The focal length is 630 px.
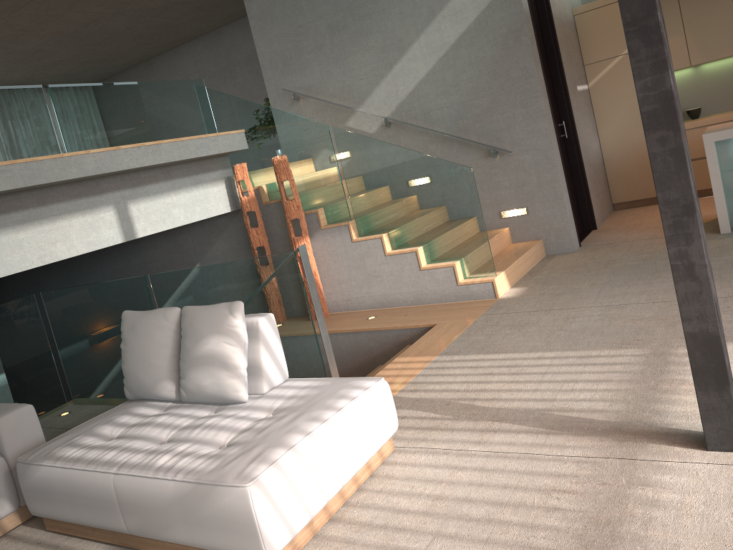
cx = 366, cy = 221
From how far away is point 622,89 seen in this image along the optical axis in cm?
766

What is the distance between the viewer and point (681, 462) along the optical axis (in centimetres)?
241

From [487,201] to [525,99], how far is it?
112 cm

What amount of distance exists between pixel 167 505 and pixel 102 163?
10.5 feet

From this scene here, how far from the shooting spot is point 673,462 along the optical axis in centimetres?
242

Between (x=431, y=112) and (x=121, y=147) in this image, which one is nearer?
(x=121, y=147)

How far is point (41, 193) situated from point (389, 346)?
9.80 ft

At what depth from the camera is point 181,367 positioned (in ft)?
10.8

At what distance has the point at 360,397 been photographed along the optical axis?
2835 mm

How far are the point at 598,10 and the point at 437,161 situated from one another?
370 cm

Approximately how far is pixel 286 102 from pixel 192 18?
150 inches

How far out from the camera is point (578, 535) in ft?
7.04

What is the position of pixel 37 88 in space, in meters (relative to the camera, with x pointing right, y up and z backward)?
(-2.50, 1.02, -4.82)

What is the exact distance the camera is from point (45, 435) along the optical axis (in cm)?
464

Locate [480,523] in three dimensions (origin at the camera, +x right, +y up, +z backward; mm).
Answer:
(423, -1114, -2341)

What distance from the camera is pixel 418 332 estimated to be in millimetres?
5135

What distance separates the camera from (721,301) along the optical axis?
3.97 meters

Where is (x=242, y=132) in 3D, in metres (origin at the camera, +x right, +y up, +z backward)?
(-1.24, 0.89, -6.32)

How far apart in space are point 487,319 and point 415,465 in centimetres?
209

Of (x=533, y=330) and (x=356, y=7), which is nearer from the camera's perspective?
(x=533, y=330)

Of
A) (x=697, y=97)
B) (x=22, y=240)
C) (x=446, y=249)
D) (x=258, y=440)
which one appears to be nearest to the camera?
(x=258, y=440)

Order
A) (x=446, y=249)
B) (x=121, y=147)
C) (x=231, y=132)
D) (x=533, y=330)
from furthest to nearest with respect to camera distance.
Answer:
(x=231, y=132) → (x=446, y=249) → (x=121, y=147) → (x=533, y=330)

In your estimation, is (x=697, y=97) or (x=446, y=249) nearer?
(x=446, y=249)
